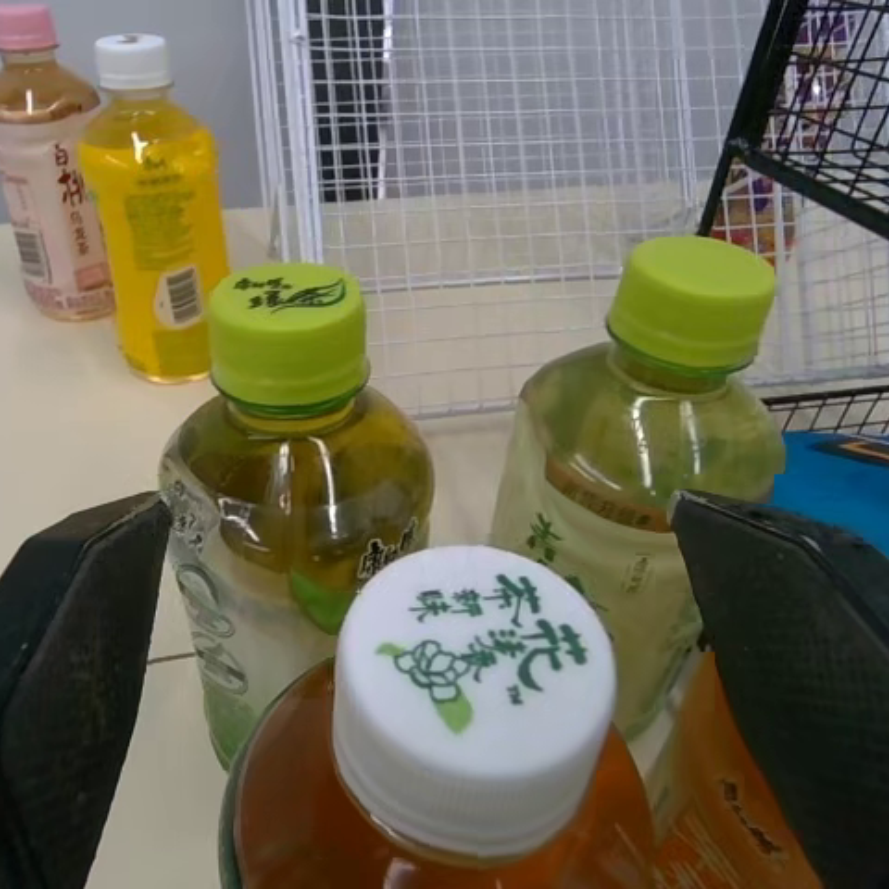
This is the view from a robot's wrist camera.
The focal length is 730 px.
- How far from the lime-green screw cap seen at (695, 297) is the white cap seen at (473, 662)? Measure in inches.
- 3.9 inches
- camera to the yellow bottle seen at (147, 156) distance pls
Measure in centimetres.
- 31.3 centimetres
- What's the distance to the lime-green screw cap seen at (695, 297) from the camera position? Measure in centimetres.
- 14.0 centimetres
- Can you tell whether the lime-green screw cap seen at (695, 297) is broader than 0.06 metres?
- no
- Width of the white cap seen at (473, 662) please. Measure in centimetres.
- 2.6 centimetres
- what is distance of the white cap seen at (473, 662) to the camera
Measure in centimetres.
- 7.2 centimetres
